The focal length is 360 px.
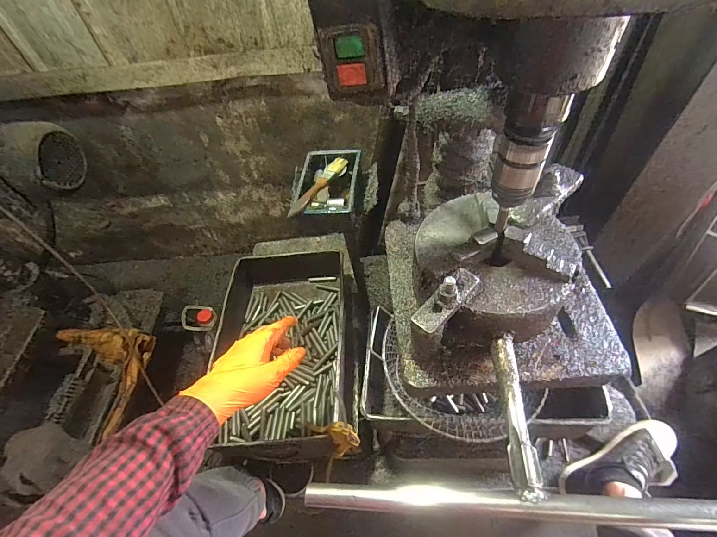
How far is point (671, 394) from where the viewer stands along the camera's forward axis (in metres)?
1.362

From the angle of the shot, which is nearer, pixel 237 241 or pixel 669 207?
pixel 669 207

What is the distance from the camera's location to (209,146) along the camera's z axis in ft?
4.508

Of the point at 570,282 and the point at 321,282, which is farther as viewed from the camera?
the point at 321,282

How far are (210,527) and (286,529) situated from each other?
825 mm

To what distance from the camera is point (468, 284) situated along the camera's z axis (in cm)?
40.1

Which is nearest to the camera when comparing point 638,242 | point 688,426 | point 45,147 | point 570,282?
point 570,282

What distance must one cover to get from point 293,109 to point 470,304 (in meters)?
1.088

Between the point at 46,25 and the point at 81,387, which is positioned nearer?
the point at 81,387

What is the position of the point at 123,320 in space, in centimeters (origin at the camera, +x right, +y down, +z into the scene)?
(-79.0, 17.5, 121.2)

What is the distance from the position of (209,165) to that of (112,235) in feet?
2.433

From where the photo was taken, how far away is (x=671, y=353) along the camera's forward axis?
1399 millimetres

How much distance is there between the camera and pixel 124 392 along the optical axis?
1.014 metres

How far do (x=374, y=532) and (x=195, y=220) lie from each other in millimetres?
1485

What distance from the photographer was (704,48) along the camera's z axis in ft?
2.673

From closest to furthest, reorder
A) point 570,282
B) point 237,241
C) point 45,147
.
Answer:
point 570,282
point 45,147
point 237,241

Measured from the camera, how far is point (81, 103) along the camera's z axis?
122.2 centimetres

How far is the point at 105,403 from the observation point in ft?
3.144

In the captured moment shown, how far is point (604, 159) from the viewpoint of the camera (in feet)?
3.878

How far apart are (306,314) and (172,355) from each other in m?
1.181

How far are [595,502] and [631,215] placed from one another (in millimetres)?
930

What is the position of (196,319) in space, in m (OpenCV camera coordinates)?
(-0.559, 0.177, 1.245)

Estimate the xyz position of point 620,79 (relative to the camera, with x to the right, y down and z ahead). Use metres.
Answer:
(0.794, -0.572, 1.091)
